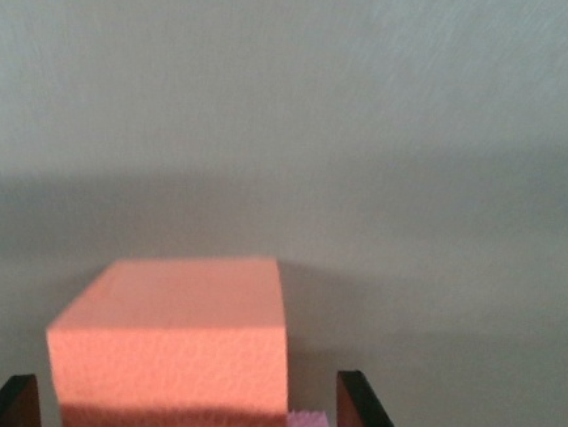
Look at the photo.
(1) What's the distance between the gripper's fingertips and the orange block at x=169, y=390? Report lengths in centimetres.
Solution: About 4.1 centimetres
